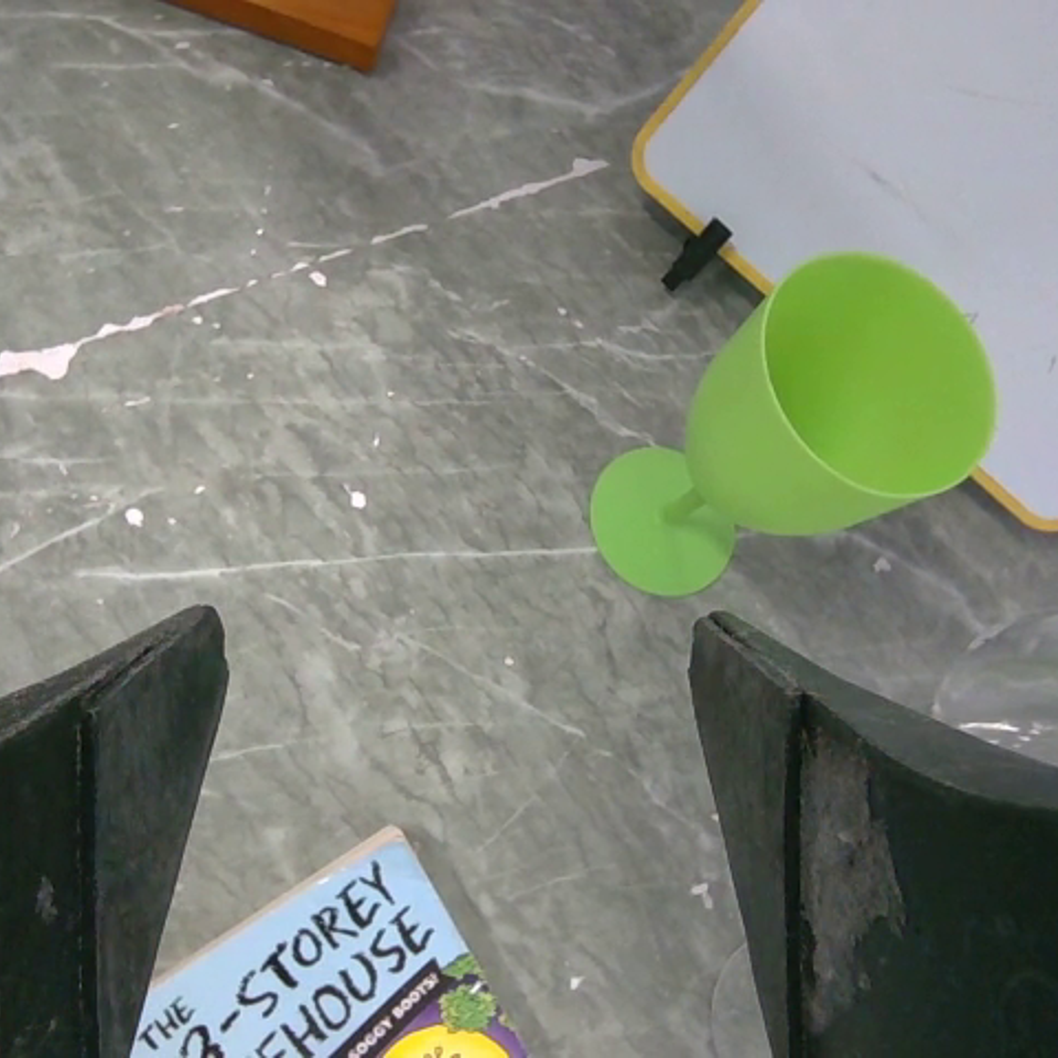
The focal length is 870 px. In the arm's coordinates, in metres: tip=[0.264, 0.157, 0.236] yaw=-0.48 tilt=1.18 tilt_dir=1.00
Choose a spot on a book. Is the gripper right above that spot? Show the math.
Book: pixel (353, 968)
Spot straight below the gripper: (365, 715)
Gap right in the image ≈ -0.003 m
Gap up in the image ≈ -0.093 m
Image right, in the arm's axes = (cos(yaw), sin(yaw)) = (cos(-0.48), sin(-0.48)) = (0.887, -0.462)
Image up, in the arm's axes = (-sin(yaw), cos(yaw)) = (0.462, 0.887)
Move = gap right × image right + gap up × image up = -0.003 × (0.887, -0.462) + (-0.093) × (0.462, 0.887) = (-0.046, -0.081) m
New position = tip + move = (0.264, 0.157) + (-0.046, -0.081) = (0.218, 0.076) m
Distance to move = √((-0.046)² + (-0.081)²) = 0.093 m
Lined up (within 0.02 m)? 0.093 ≥ 0.02, so no
